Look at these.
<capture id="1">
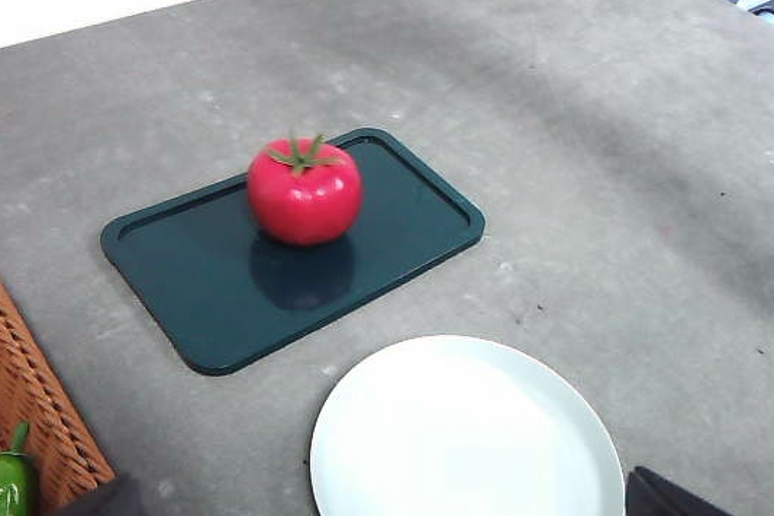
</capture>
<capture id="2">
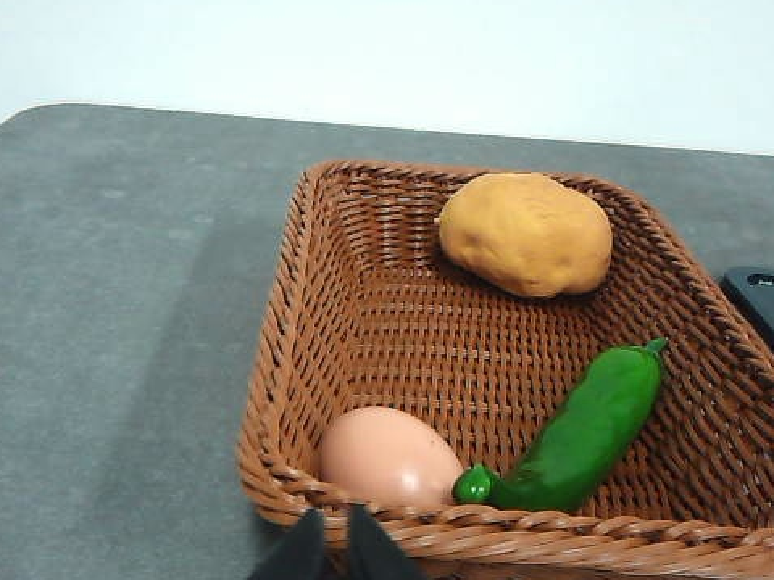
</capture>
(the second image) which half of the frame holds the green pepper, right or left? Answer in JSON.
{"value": "right"}
